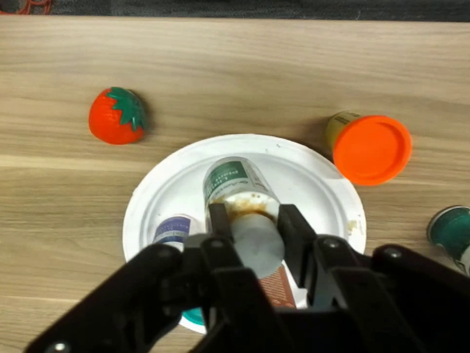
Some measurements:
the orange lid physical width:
2.1 in
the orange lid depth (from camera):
10.1 in
